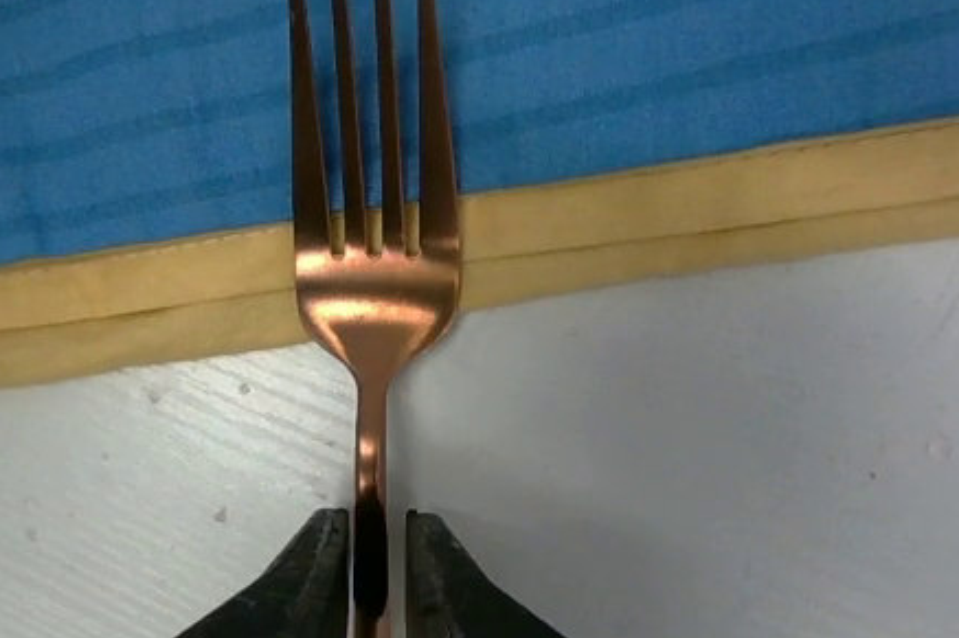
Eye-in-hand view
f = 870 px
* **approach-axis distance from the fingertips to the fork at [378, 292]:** 2 centimetres
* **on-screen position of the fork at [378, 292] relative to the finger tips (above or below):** above
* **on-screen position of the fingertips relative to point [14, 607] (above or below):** above
